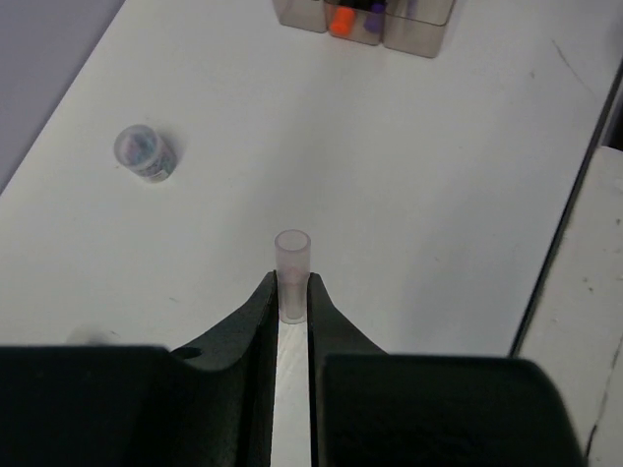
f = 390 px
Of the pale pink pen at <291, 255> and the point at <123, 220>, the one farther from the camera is the point at <123, 220>.
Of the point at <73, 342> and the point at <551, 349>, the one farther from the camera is the point at <73, 342>.
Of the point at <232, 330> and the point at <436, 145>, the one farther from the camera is the point at <436, 145>.
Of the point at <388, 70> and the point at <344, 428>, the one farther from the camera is the point at <388, 70>.
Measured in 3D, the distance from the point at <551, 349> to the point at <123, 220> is 21.5 inches.
